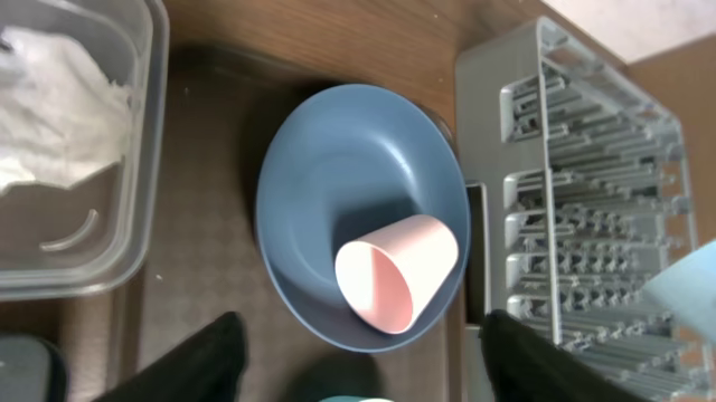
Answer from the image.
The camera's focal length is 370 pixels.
fingertip plane to the white tissue at (65, 115) (m):
0.088
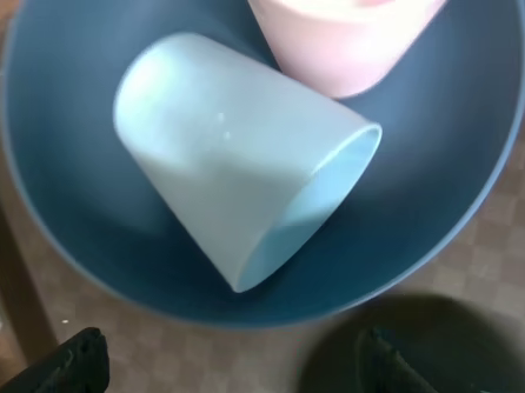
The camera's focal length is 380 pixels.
fingertip plane to the dark blue plate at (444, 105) (m):
0.095
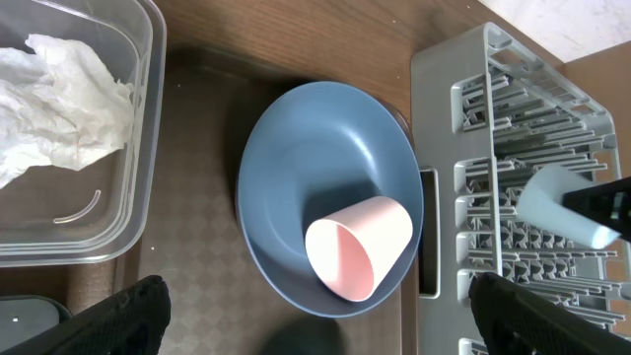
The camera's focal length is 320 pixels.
fingertip plane to the white tissue (m):
0.090
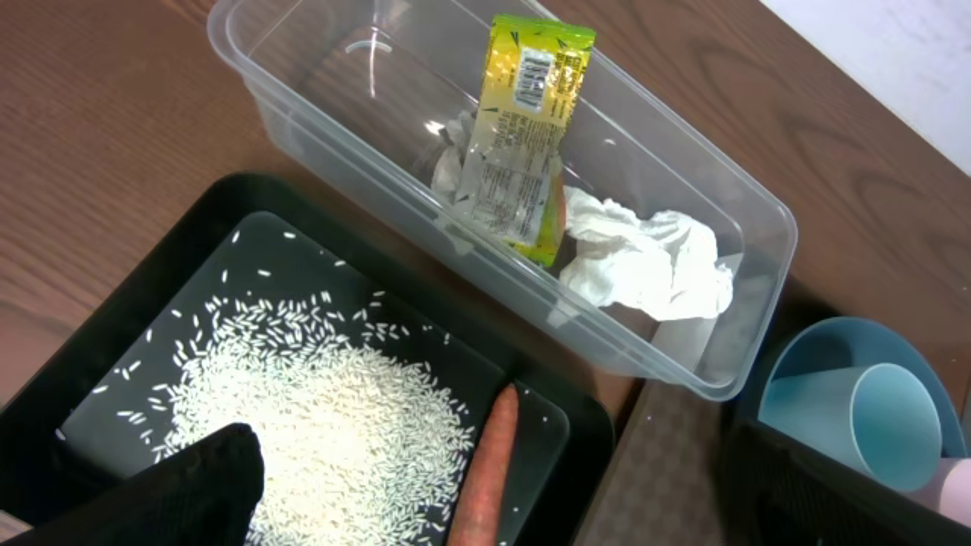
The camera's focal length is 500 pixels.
fingertip plane to the white tissue at (642, 266) (m):
0.205
